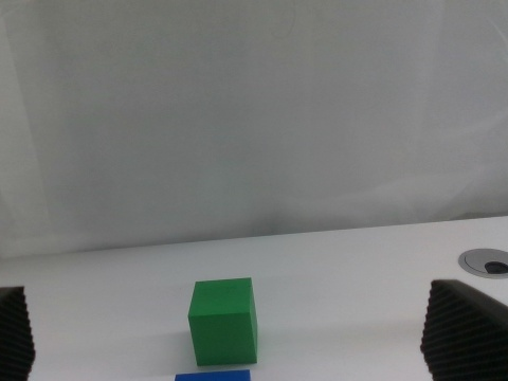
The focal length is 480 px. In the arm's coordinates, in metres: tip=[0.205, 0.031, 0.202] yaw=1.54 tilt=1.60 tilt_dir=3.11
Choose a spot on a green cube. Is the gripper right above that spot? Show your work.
Green cube: at (222, 312)
Spot straight below the gripper: below the image
Offset right in the image: about -0.016 m
Offset up in the image: about 0.220 m
Image right, in the arm's axes = (cos(yaw), sin(yaw)) = (cos(1.54), sin(1.54)) = (0.031, 1.000)
Image up, in the arm's axes = (-sin(yaw), cos(yaw)) = (-1.000, 0.031)
Move = offset right * image right + offset up * image up = -0.016 * (0.031, 1.000) + 0.220 * (-1.000, 0.031) = (-0.220, -0.009) m
Target = tip + move = (0.205, 0.031) + (-0.220, -0.009) = (-0.015, 0.022) m
Length of the move = sqrt((-0.220)^2 + (-0.009)^2) = 0.220 m
Lined up (within 0.02 m)? 0.220 >= 0.02, so no
